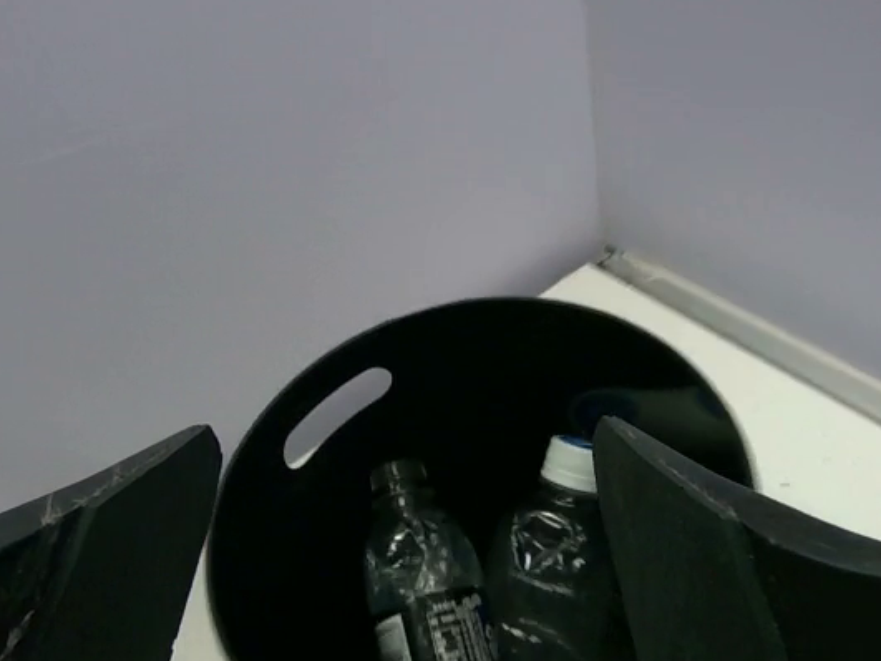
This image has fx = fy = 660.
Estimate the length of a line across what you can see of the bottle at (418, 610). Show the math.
Real size ~ 4.9 cm
Endpoints: (374, 618), (486, 599)
Size in pixels = sqrt((486 - 374)**2 + (618 - 599)**2) = 114 px
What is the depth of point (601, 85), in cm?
59.2
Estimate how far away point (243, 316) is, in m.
0.523
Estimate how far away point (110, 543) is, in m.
0.099
